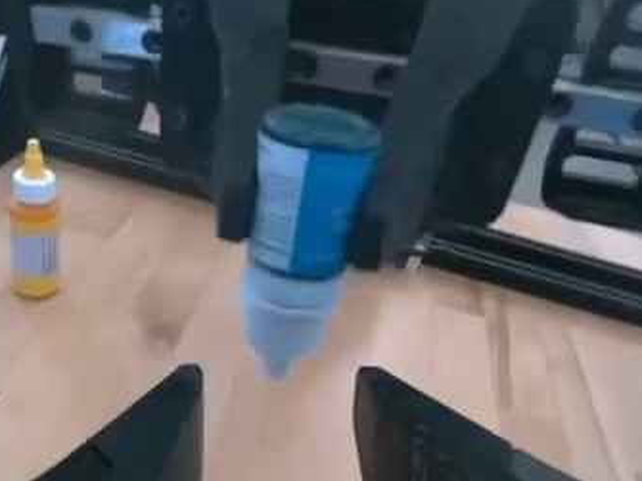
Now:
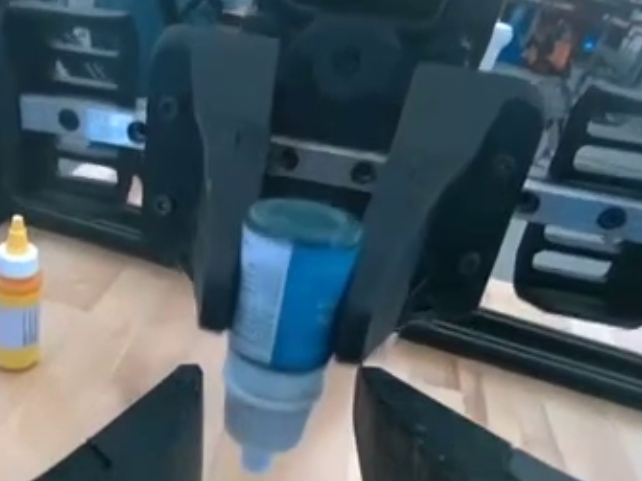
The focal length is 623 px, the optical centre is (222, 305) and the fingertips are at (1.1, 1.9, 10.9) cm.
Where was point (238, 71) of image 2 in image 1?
out of view
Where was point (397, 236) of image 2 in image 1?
[419, 140]
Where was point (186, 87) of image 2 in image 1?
out of view
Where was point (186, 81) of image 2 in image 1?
out of view
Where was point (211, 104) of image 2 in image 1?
[227, 8]
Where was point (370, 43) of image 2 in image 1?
out of view
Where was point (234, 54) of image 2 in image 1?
out of view
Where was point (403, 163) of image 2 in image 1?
[426, 63]
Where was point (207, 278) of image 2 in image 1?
[226, 188]
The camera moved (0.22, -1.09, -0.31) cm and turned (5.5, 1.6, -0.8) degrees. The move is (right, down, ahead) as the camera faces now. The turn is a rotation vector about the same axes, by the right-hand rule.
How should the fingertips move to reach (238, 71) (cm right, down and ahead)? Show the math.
Same point in image 1: out of view, so can't triangulate
Estimated depth ~ 15.1 cm
Right of the camera = (x - centre x) * depth / focal length = (238 - 222) * 15.1 / 623 = 0.4 cm
Down from the camera = (y - centre y) * depth / focal length = (71 - 305) * 15.1 / 623 = -5.7 cm
Offset = (right, down, depth) - fingertips = (0.4, -5.7, 15.1) - (1.1, 1.9, 10.9) = (-0.7, -7.6, 4.2) cm
Between the fingers? no
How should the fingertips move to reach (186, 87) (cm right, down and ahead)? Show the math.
Same point in image 1: out of view, so can't triangulate
Estimated depth ~ 15.9 cm
Right of the camera = (x - centre x) * depth / focal length = (186 - 222) * 15.9 / 623 = -0.9 cm
Down from the camera = (y - centre y) * depth / focal length = (87 - 305) * 15.9 / 623 = -5.6 cm
Offset = (right, down, depth) - fingertips = (-0.9, -5.6, 15.9) - (1.1, 1.9, 10.9) = (-2.0, -7.5, 5.0) cm
Between the fingers? no
